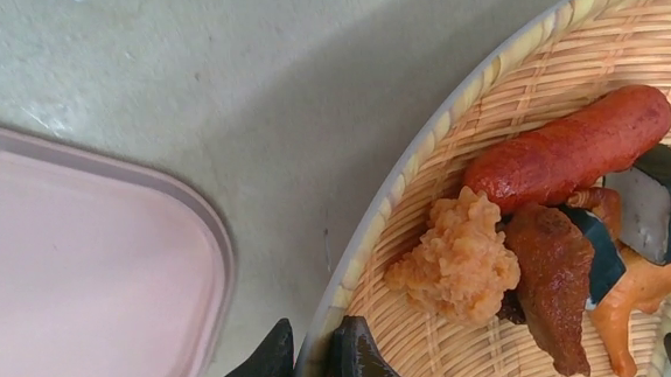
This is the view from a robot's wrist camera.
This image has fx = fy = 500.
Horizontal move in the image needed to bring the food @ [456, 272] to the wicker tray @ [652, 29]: right.
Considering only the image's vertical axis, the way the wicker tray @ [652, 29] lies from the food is up.
